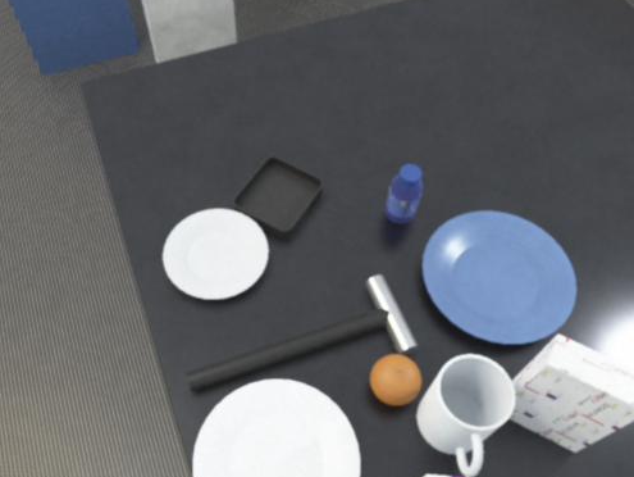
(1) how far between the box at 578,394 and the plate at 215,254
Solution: Approximately 493mm.
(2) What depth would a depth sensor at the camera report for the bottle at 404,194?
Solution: Roughly 852mm from the viewpoint.
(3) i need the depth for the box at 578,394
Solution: About 634mm from the camera.
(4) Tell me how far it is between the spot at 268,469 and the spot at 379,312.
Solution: Roughly 245mm.
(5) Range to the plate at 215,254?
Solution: 861mm.
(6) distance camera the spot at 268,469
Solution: That's 707mm.
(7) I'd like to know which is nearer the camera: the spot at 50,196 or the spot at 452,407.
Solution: The spot at 452,407 is closer to the camera.
